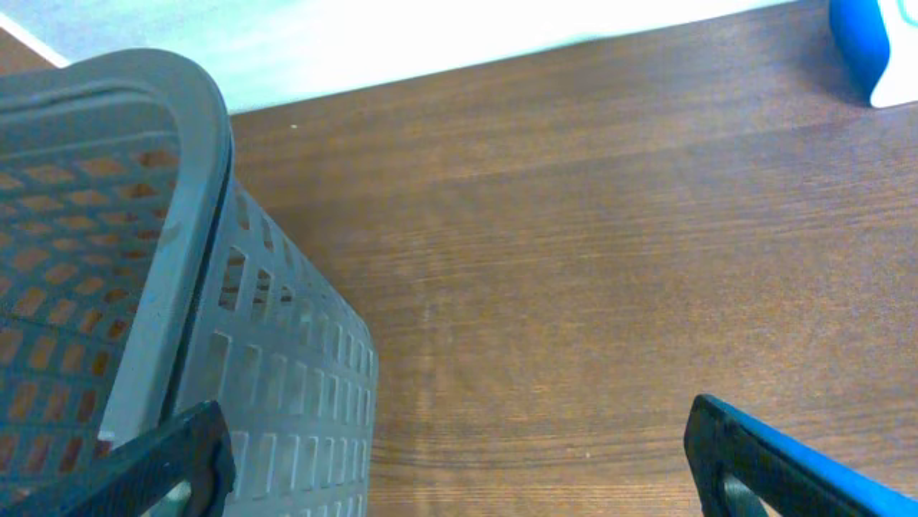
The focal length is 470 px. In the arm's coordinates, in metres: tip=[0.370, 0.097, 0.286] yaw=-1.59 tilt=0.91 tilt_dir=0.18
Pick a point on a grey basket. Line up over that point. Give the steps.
Grey basket: pixel (169, 308)
Where the gripper would land: (552, 459)
Error right in the image ≈ -0.094 m
Error up in the image ≈ 0.036 m
Image right, in the arm's axes = (cos(yaw), sin(yaw)) = (cos(-1.59), sin(-1.59)) = (-0.019, -1.000)
Image up, in the arm's axes = (-sin(yaw), cos(yaw)) = (1.000, -0.019)
Move = error right × image right + error up × image up = -0.094 × (-0.019, -1.000) + 0.036 × (1.000, -0.019) = (0.038, 0.093) m
Target = tip + move = (0.370, 0.097) + (0.038, 0.093) = (0.408, 0.190) m
Length of the move = √(0.038² + 0.093²) = 0.100 m
Lined up already (within 0.02 m)? 0.100 ≥ 0.02, so no
